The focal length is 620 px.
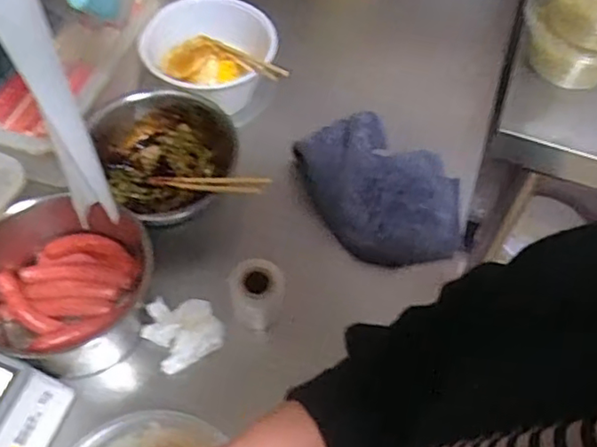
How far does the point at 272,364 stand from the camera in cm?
66.0

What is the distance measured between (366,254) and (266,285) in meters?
0.145

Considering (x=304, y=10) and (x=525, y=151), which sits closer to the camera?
(x=525, y=151)

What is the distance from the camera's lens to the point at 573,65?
85.1 centimetres

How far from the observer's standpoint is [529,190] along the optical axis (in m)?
1.001

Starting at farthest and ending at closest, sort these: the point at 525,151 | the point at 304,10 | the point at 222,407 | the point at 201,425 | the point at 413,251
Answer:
the point at 304,10, the point at 525,151, the point at 413,251, the point at 222,407, the point at 201,425

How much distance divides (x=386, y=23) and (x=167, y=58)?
0.450 m

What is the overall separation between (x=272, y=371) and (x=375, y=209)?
0.218 meters

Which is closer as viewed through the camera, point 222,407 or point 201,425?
point 201,425

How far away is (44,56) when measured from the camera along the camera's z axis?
0.476 meters

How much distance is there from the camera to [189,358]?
2.069 ft

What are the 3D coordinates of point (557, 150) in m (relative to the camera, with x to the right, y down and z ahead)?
(0.348, -0.099, 0.838)

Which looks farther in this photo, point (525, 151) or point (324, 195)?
point (525, 151)

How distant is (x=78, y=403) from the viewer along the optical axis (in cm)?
61.5

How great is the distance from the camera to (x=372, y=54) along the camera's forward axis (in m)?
1.126

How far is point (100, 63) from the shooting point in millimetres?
778

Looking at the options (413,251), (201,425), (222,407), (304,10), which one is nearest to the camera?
(201,425)

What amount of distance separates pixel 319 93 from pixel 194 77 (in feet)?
1.339

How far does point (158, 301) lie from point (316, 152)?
25.3cm

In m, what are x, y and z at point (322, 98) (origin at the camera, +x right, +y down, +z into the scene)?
(0.044, -0.233, 1.162)

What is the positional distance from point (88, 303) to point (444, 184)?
43.1cm

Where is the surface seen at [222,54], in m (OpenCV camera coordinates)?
(-0.098, -0.219, 0.807)

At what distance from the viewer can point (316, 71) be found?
113.7 centimetres
